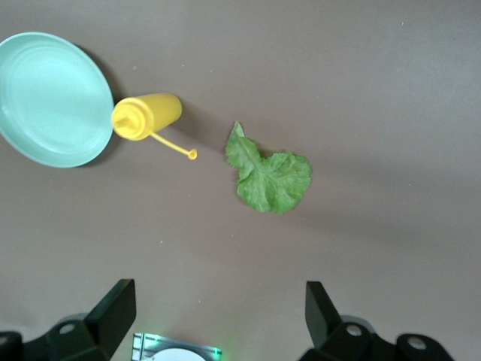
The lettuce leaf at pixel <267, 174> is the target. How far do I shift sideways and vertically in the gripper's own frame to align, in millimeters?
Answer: Go 55 millimeters right and 35 millimeters up.
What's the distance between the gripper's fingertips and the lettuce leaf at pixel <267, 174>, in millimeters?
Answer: 325 millimeters in a straight line.
